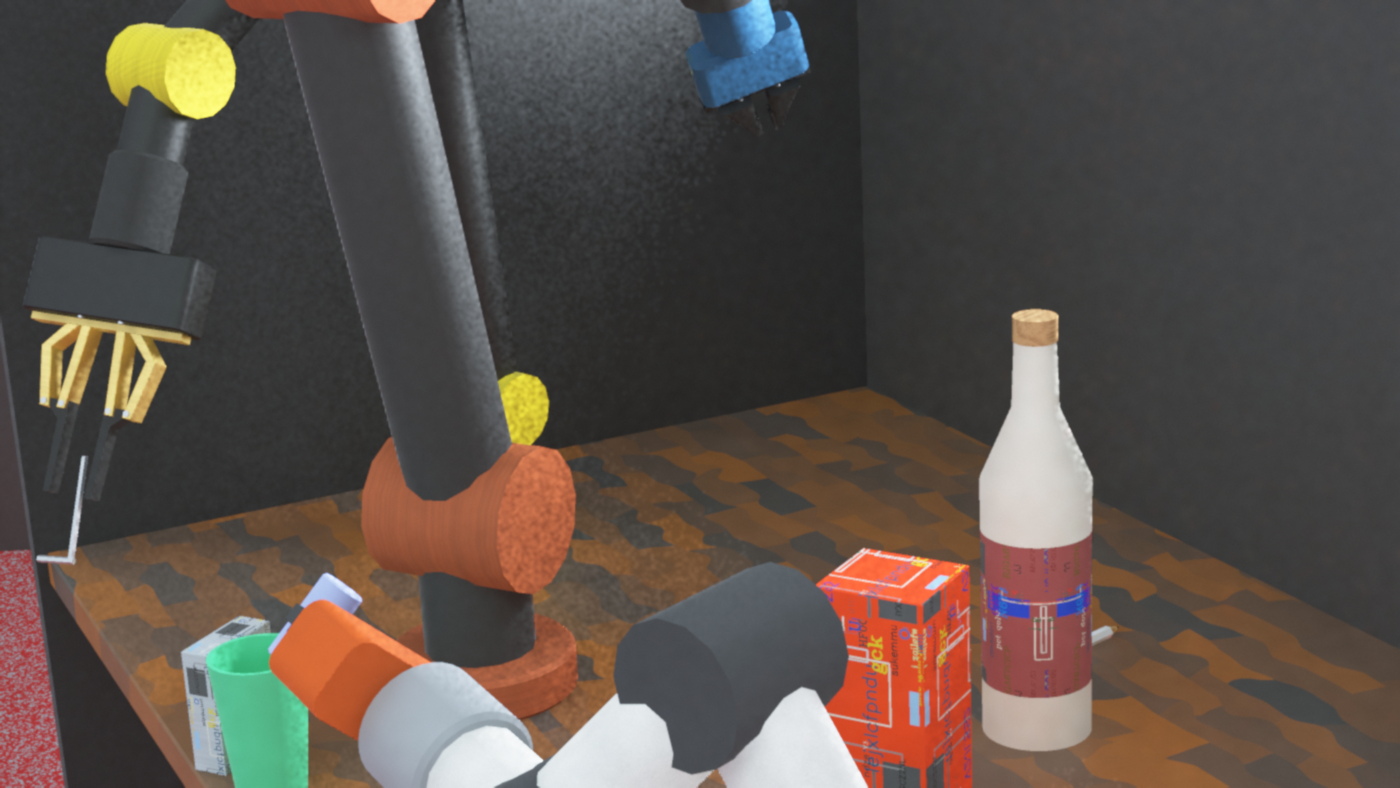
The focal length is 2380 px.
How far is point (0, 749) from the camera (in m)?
3.75
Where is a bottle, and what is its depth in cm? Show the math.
Location: (1036, 560)
Edges: (1035, 310), (1035, 750)
Size in pixels = 750 − 310 = 440 px
Real size ≈ 30.7 cm
Distance = focal length × real size / size in pixels = 2380 × 30.7 / 440 = 166.1 cm
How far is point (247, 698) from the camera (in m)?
1.58
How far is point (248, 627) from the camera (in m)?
1.68
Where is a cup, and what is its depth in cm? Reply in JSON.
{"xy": [258, 716], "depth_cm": 158.2}
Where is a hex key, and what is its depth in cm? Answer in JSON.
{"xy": [75, 522], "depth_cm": 172.2}
